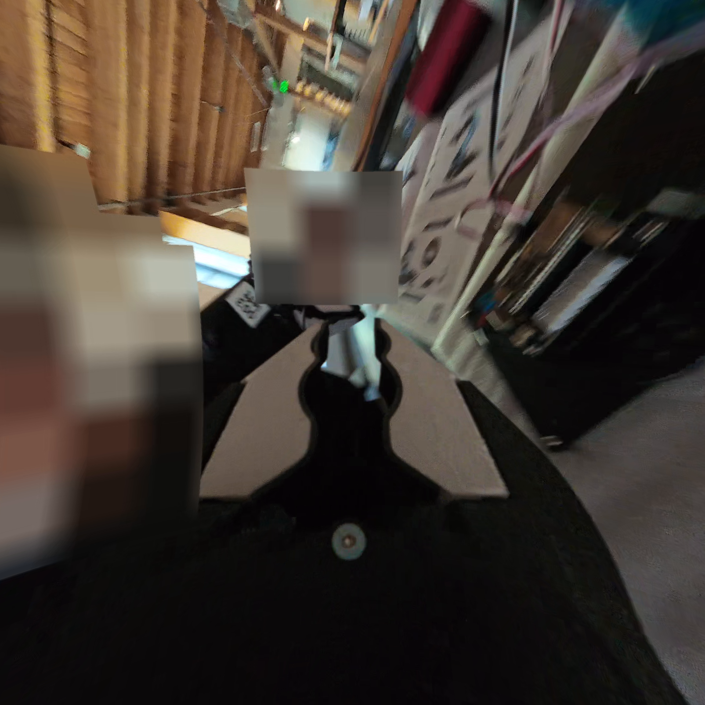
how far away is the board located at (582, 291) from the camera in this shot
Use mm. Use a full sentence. The estimated depth of the board located at (582, 291) from the camera is 130 mm.
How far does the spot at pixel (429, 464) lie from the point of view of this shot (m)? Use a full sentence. In this image, the depth of the spot at pixel (429, 464) is roughly 0.069 m.
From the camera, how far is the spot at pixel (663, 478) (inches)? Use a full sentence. Measured from the camera, the spot at pixel (663, 478) is 4.4 in away.
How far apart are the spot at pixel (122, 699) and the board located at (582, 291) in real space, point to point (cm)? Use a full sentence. The board located at (582, 291) lies at a distance from the spot at pixel (122, 699) of about 17.4 cm.
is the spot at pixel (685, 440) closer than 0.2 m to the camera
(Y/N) Y
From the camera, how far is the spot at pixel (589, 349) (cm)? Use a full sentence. Along the camera's viewing axis, the spot at pixel (589, 349) is 14.2 cm out.
